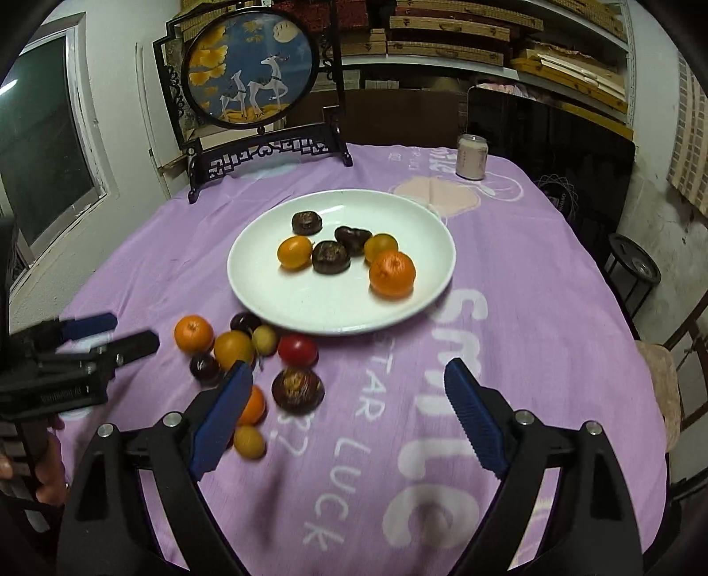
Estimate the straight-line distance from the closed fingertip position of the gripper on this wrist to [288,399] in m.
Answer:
0.09

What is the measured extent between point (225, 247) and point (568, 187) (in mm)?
1383

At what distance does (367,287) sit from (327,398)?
0.12m

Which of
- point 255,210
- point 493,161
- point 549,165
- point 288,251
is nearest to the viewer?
point 288,251

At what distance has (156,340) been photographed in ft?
0.48

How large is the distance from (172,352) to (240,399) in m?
0.20

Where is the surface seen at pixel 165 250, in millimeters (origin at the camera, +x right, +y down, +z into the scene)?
(-315, -67, 382)

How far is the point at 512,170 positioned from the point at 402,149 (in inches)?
11.55

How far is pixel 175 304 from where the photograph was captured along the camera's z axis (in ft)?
0.94

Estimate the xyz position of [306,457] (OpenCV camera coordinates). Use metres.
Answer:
(-0.032, 0.122, 0.169)

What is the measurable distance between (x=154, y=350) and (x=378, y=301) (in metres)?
0.20

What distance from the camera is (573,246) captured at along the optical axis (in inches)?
11.99

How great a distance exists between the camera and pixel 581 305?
23.5 centimetres

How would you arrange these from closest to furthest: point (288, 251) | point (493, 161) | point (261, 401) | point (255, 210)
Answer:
point (261, 401)
point (288, 251)
point (255, 210)
point (493, 161)

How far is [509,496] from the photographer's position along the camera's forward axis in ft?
0.14

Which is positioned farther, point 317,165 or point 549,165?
point 549,165

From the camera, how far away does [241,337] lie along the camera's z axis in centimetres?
21.6

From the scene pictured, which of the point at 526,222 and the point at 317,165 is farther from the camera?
the point at 317,165

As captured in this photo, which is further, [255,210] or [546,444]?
[255,210]

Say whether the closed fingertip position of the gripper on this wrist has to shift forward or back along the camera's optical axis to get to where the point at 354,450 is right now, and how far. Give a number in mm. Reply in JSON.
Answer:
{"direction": "forward", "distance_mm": 43}

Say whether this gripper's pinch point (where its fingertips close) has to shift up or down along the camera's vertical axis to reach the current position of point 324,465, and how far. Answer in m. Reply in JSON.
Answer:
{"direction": "down", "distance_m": 0.089}

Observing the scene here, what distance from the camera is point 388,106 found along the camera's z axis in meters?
1.01

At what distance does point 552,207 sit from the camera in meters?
0.39

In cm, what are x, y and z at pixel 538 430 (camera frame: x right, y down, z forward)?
(5.8, 4.3, 6.1)

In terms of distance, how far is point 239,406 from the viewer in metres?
0.10

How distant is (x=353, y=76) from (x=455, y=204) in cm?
104.8

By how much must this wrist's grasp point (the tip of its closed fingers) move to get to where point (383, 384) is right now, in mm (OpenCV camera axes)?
(25, 40, 80)
